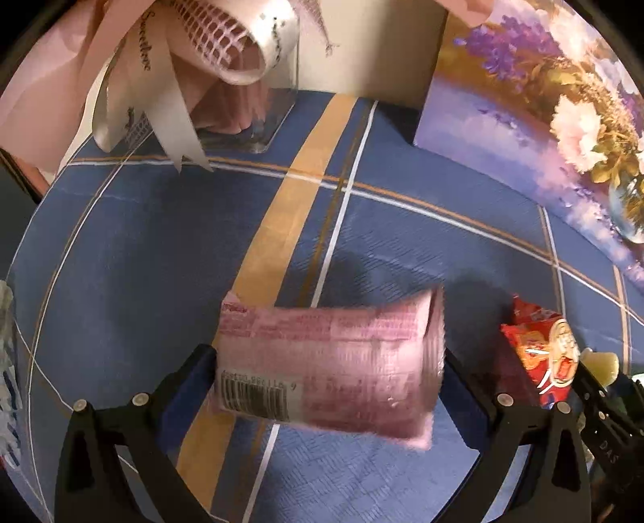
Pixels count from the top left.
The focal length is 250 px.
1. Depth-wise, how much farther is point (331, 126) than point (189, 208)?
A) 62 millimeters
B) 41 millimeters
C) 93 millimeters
B)
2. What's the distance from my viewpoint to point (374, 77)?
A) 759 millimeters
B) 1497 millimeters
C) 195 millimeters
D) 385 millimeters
C)
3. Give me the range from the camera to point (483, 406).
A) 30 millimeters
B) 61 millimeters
B)
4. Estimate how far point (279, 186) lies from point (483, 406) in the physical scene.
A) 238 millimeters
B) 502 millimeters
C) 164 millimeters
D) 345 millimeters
C)
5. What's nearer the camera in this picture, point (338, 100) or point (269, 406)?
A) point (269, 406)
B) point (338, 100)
A)
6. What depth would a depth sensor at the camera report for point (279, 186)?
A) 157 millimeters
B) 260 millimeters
A)
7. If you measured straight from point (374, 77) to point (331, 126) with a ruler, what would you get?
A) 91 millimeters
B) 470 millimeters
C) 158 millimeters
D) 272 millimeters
A)
